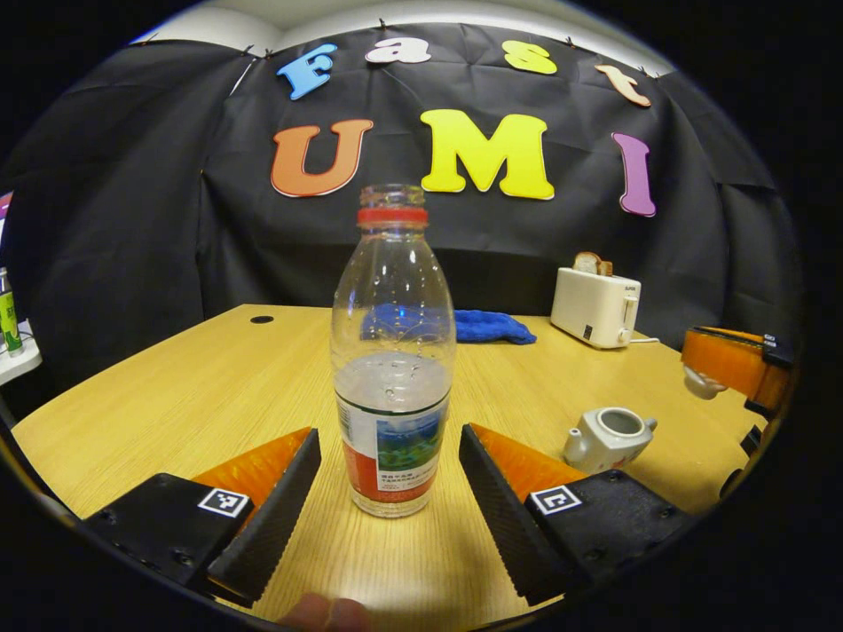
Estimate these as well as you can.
### Planning a pinch grasp on the bottle seen at (393, 311): how wide is it? No need to be exact. Use a full sentence.
The span of the bottle seen at (393, 311) from edge to edge is 0.05 m.

### What's the camera's distance to the bottle seen at (393, 311)? No need to be exact. Use a full sentence.
The depth at the bottle seen at (393, 311) is 0.10 m.

